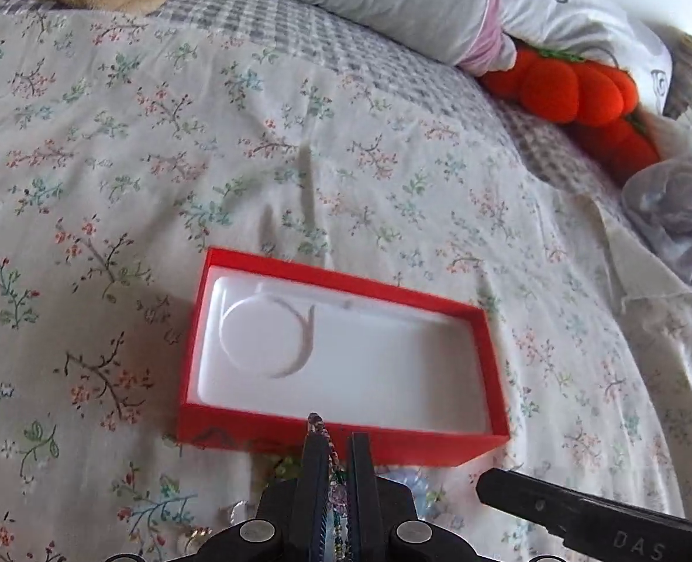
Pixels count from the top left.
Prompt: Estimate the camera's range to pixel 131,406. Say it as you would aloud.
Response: two hundred six millimetres

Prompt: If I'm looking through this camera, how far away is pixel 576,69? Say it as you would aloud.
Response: seven hundred seven millimetres

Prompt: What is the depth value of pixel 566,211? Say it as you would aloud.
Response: five hundred sixty-three millimetres

